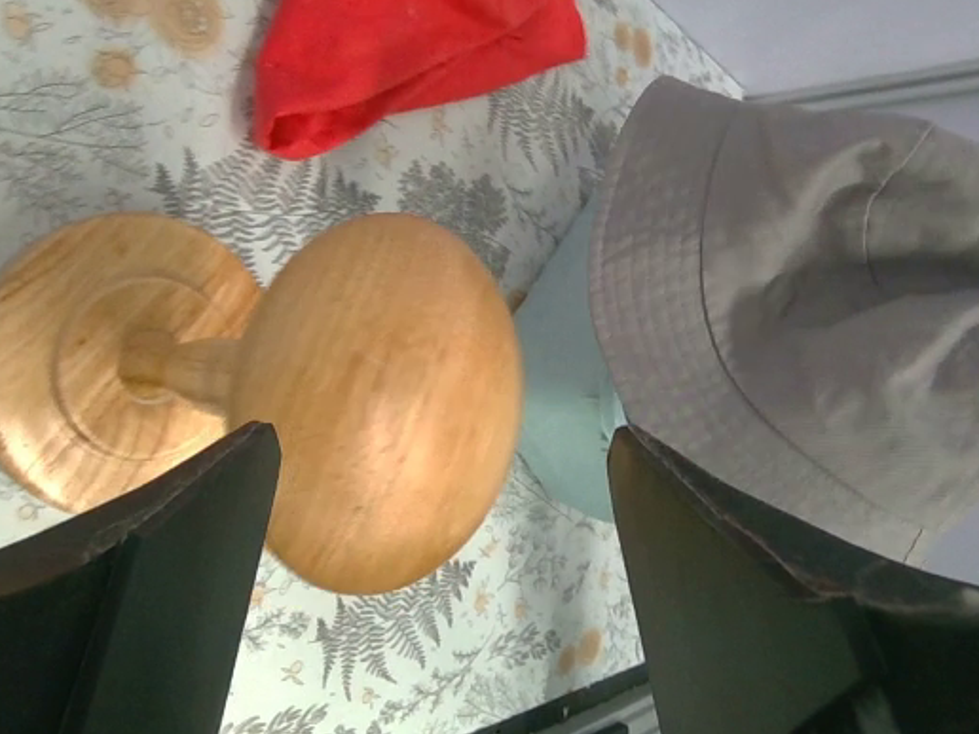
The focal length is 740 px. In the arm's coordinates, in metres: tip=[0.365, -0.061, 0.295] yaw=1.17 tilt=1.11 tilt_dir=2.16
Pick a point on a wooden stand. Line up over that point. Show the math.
Wooden stand: at (126, 342)
Spot straight below the gripper: (246, 406)
Gap right in the picture ≈ 0.050 m, after correcting for the viewing angle (in raw pixels, the point is left of the landing spot)
Gap up in the picture ≈ 0.012 m
Picture right, in the arm's axes = (cos(yaw), sin(yaw)) = (cos(1.17), sin(1.17)) = (0.390, 0.921)
Picture up, in the arm's axes = (-sin(yaw), cos(yaw)) = (-0.921, 0.390)
Move = gap right × picture right + gap up × picture up = 0.050 × (0.390, 0.921) + 0.012 × (-0.921, 0.390) = (0.008, 0.051) m
Target = tip + move = (0.365, -0.061) + (0.008, 0.051) = (0.373, -0.010) m
Length of the move = √(0.008² + 0.051²) = 0.052 m
Lined up before moving (within 0.02 m)? 0.052 ≥ 0.02, so no
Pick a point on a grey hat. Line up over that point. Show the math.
Grey hat: at (826, 289)
Spot straight below the gripper: (246, 406)
Gap right in the picture ≈ 0.248 m
Gap up in the picture ≈ 0.038 m
Picture right, in the arm's axes = (cos(yaw), sin(yaw)) = (cos(1.17), sin(1.17)) = (0.390, 0.921)
Picture up, in the arm's axes = (-sin(yaw), cos(yaw)) = (-0.921, 0.390)
Move = gap right × picture right + gap up × picture up = 0.248 × (0.390, 0.921) + 0.038 × (-0.921, 0.390) = (0.062, 0.243) m
Target = tip + move = (0.365, -0.061) + (0.062, 0.243) = (0.427, 0.182) m
Length of the move = √(0.062² + 0.243²) = 0.251 m
Lined up before moving (within 0.02 m)? 0.251 ≥ 0.02, so no
